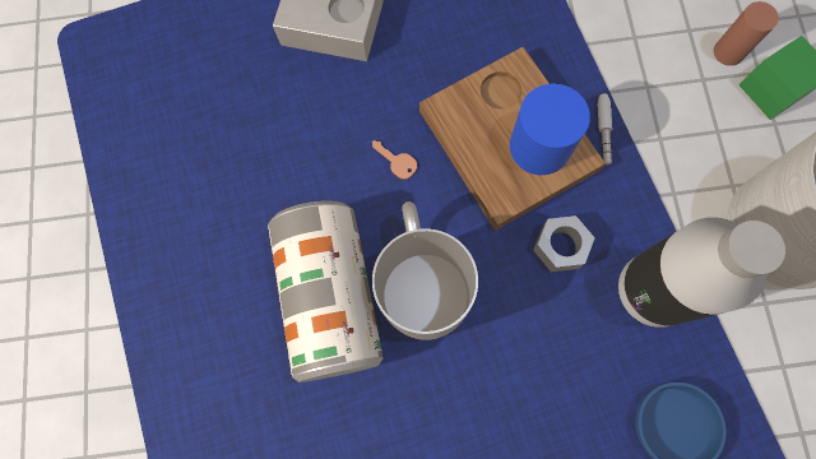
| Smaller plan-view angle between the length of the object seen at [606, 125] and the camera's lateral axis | 89° |
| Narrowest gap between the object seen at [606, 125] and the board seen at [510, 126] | 0.5 centimetres |
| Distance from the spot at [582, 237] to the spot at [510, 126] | 10.7 centimetres |
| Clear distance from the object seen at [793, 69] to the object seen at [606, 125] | 11.4 centimetres |
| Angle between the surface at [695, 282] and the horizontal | 61° |
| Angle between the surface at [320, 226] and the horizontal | 18° |
